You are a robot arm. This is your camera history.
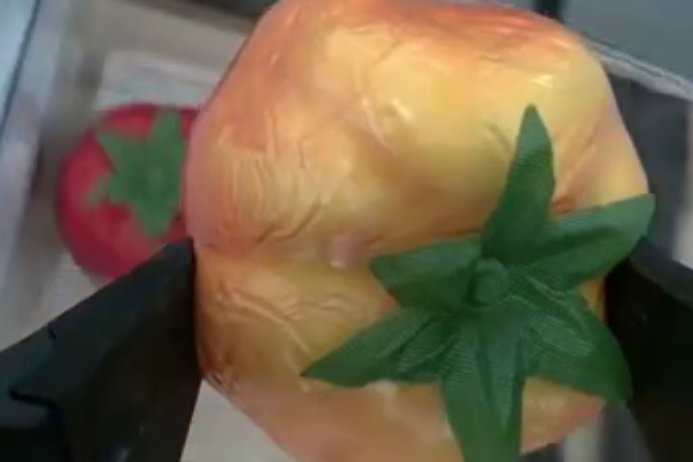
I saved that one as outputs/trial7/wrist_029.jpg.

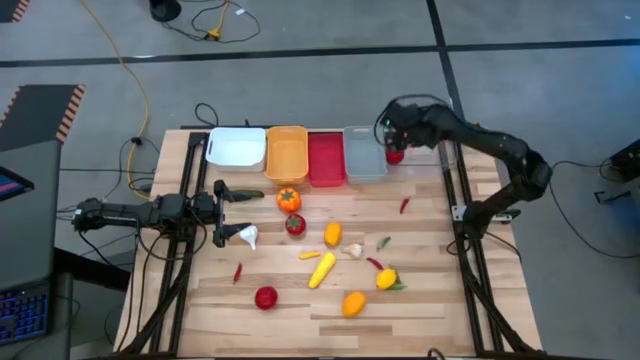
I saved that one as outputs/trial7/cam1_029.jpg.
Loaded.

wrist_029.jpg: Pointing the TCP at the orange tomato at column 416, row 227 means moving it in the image up.
